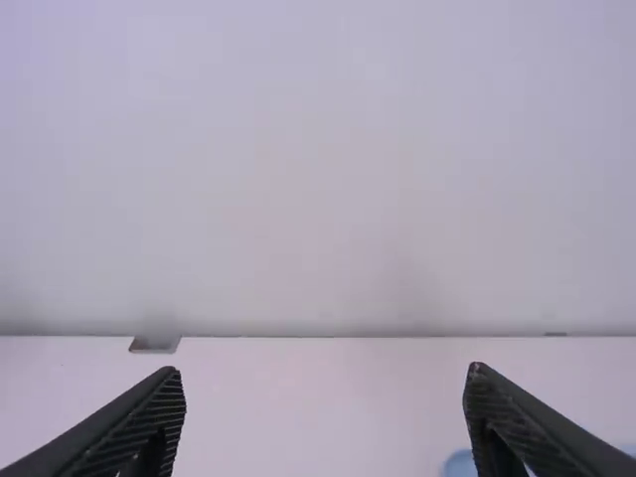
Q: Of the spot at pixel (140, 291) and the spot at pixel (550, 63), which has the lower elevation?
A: spot at pixel (140, 291)
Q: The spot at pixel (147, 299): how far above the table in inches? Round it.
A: 2
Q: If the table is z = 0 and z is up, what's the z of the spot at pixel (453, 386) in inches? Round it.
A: 0
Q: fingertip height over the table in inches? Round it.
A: 13
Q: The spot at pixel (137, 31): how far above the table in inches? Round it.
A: 15
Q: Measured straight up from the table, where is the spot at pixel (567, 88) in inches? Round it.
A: 13
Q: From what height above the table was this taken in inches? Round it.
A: 16
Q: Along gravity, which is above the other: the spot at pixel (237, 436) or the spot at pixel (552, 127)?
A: spot at pixel (552, 127)
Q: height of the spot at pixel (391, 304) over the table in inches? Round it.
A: 2
